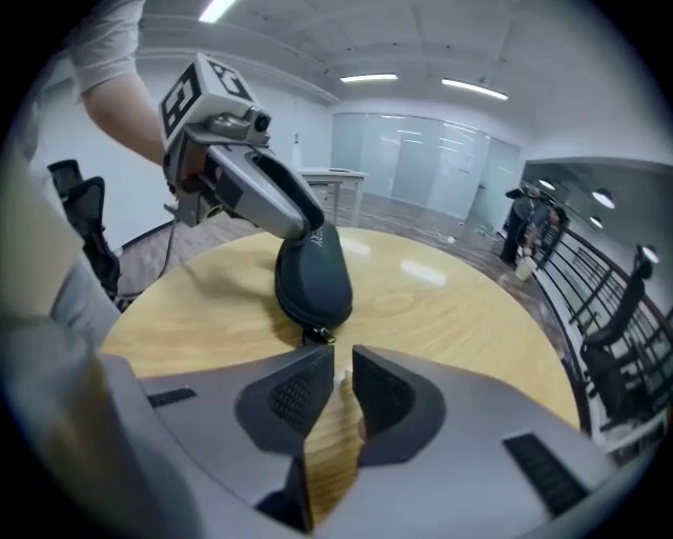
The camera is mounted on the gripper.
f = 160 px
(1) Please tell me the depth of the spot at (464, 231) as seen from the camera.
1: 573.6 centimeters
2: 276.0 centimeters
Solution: 2
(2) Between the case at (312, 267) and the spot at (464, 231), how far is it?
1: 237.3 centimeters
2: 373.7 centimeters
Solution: 2
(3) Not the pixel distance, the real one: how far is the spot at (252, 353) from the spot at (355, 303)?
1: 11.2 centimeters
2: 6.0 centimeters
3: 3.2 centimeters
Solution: 1
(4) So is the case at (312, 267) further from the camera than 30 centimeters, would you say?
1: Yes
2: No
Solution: 2
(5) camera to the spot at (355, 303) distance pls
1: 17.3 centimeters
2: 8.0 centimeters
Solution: 1
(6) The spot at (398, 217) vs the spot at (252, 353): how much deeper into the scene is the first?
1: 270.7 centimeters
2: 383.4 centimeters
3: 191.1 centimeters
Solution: 1
